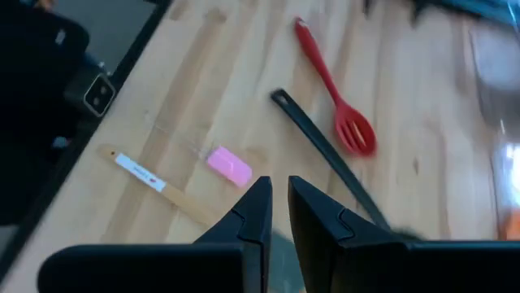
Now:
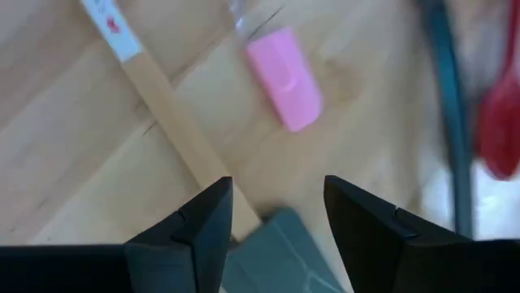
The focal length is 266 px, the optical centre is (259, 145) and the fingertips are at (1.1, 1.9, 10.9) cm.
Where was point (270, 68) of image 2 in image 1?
[220, 165]
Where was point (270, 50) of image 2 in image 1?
[216, 158]
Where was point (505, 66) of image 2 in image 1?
[334, 101]
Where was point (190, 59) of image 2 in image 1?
[185, 178]
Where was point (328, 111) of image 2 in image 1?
[256, 170]
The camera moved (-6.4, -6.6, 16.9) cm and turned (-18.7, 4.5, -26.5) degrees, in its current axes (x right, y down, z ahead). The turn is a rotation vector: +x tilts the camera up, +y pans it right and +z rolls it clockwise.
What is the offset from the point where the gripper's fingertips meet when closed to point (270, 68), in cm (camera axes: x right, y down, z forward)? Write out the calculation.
Match in image 1: (220, 165)
Lens distortion: small
Without the rotation = (220, 165) rotated by (18.7, -4.5, 26.5) degrees = (212, 53)
Disparity in x = 212 - 270 = -58 px
Pixels from centre = 212 - 259 = -47 px
Depth = (focal length · move right - pixels from centre · move ahead) / disparity = (266 · (-6.4) - (-47) · 16.9) / (-58) = (-1702.4 - (-794.3)) / (-58) = -908.1 / (-58) = 15.7 cm
Right of the camera = (x - centre x) · depth / focal length = (270 - 259) · 15.7 / 266 = 0.6 cm
Down from the camera = (y - centre y) · depth / focal length = (68 - 145) · 15.7 / 266 = -4.5 cm
From the fingertips = (right, down, depth) - fingertips = (0.6, -4.5, 15.7) - (1.1, 1.9, 10.9) = (-0.5, -6.4, 4.8) cm
Is that point where the fingertips would close? no
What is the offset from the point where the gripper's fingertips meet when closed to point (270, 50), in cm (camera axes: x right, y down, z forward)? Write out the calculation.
Match in image 1: (216, 158)
Lens distortion: small
Without the rotation = (216, 158) rotated by (18.7, -4.5, 26.5) degrees = (211, 44)
Disparity in x = 211 - 270 = -59 px
Pixels from centre = 211 - 259 = -48 px
Depth = (focal length · move right - pixels from centre · move ahead) / disparity = (266 · (-6.4) - (-48) · 16.9) / (-59) = (-1702.4 - (-811.2)) / (-59) = -891.2 / (-59) = 15.1 cm
Right of the camera = (x - centre x) · depth / focal length = (270 - 259) · 15.1 / 266 = 0.6 cm
Down from the camera = (y - centre y) · depth / focal length = (50 - 145) · 15.1 / 266 = -5.4 cm
From the fingertips = (right, down, depth) - fingertips = (0.6, -5.4, 15.1) - (1.1, 1.9, 10.9) = (-0.5, -7.3, 4.2) cm
Is that point where the fingertips would close? no
